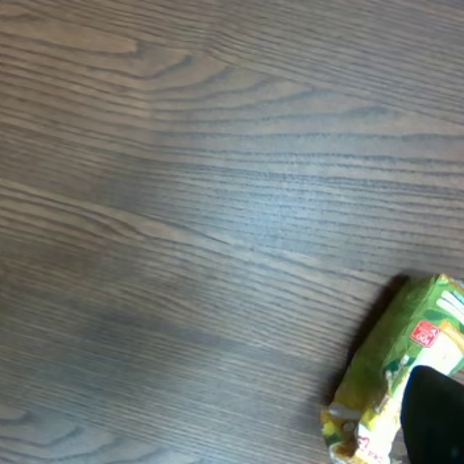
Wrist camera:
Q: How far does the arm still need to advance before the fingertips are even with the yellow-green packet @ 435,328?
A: 13.9 cm
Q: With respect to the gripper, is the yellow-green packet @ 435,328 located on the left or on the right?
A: Right
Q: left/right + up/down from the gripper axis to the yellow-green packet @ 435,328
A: Right by 16.2 cm, down by 9.2 cm
